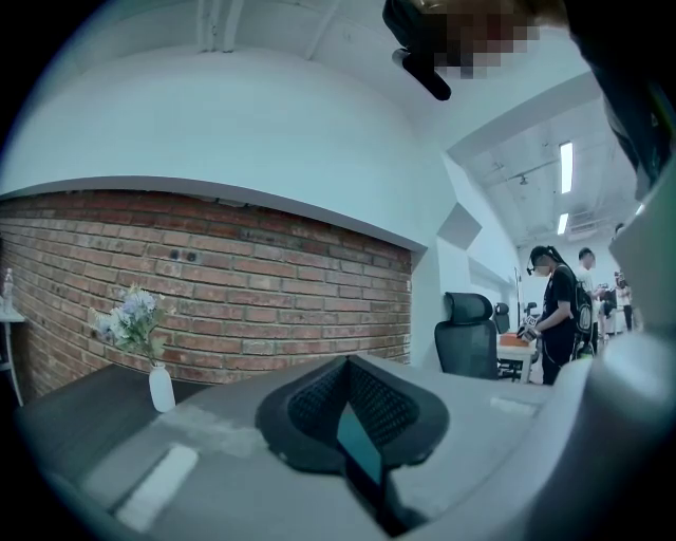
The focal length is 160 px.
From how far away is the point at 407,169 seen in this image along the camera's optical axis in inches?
33.55

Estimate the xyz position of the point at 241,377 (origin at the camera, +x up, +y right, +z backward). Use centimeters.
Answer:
(-37.2, -35.2, -45.0)

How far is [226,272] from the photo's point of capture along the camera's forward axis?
1.615ft

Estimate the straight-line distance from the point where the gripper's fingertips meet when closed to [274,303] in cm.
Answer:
51.3

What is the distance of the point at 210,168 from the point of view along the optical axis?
38.3cm

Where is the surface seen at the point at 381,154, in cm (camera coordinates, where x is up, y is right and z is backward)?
(66.8, 23.2, -76.5)

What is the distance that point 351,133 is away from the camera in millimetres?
688

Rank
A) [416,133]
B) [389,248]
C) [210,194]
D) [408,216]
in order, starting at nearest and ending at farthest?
1. [210,194]
2. [408,216]
3. [389,248]
4. [416,133]

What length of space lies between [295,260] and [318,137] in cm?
56.8

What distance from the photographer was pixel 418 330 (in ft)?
2.60

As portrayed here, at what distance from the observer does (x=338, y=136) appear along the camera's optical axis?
0.64 metres

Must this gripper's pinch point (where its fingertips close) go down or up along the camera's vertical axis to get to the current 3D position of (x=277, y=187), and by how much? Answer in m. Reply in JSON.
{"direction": "up", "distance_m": 0.344}

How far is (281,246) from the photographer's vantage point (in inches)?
23.48

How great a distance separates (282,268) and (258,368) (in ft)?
1.25

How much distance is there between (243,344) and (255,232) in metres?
0.41

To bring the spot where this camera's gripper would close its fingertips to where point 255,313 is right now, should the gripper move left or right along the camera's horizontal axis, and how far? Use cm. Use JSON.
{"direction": "left", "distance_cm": 31.2}

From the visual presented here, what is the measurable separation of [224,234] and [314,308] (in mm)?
445

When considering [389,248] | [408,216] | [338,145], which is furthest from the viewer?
[389,248]

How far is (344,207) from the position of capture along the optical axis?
0.59 metres

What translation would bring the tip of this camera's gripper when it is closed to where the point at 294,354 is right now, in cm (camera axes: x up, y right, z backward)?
(-25.7, -18.5, -44.4)

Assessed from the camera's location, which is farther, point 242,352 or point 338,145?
point 338,145

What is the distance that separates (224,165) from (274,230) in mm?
299

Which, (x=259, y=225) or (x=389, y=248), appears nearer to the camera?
(x=259, y=225)

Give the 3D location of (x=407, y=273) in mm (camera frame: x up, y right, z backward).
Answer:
(-2, 389, -893)

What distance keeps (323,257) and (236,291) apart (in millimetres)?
365

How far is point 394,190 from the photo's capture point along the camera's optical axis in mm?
753

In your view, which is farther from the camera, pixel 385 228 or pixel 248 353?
pixel 385 228
